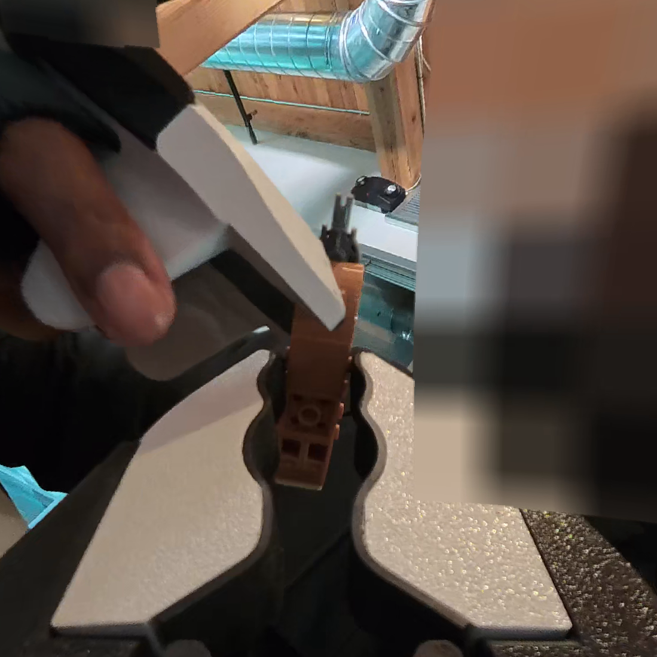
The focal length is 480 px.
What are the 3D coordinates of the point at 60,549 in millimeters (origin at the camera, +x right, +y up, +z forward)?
(-40, -33, 66)

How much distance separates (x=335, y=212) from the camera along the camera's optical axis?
0.134m

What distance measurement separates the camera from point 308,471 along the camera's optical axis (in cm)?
13.6

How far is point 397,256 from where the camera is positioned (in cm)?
280.4

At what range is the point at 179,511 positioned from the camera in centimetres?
7.3

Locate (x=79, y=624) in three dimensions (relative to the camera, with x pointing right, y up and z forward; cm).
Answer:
(-3.2, -3.8, 5.6)

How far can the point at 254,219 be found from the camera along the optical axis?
111 millimetres

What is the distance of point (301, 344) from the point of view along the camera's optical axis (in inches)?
4.92

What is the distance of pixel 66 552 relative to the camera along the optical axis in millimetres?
66

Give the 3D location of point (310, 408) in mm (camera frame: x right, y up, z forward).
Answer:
(-5, -23, 129)

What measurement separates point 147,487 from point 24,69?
0.100m

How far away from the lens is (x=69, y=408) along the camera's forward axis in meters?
0.326

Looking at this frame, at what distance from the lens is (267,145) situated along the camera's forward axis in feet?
12.283
